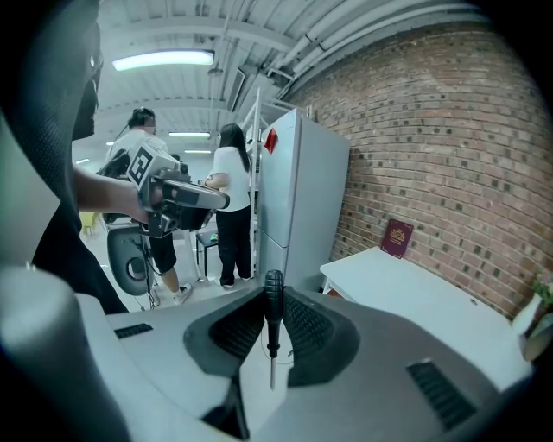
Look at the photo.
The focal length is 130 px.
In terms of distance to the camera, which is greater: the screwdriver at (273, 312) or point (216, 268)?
Point (216, 268)
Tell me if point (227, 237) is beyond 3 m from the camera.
No
